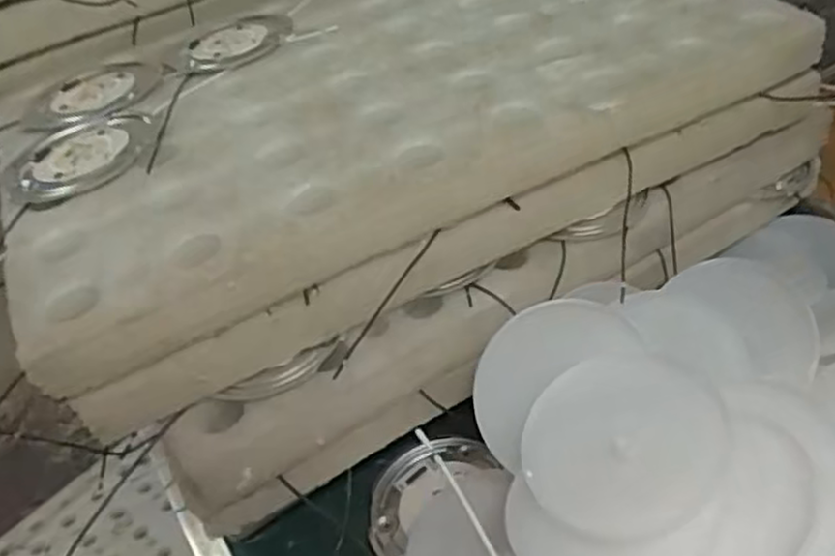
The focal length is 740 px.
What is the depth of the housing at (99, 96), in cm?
57.6
